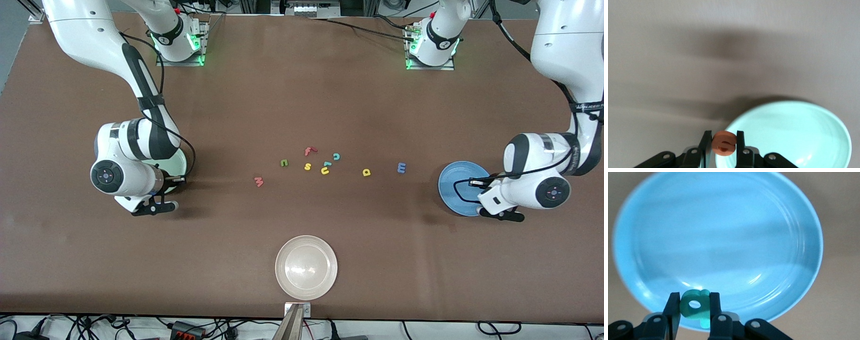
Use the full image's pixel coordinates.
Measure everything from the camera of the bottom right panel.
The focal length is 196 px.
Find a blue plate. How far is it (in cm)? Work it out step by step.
Location: (715, 222)
Opposite edges: (614, 225), (823, 250)
Size in the image = sqrt((823 - 614)**2 + (250 - 225)**2) = 210 px
Real size ~ 18.6 cm
Distance from the camera = focal length * real size / size in the image = 196 * 18.6 / 210 = 17.4 cm
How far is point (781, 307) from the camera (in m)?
0.213
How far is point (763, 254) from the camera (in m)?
0.201
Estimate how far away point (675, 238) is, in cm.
19.9
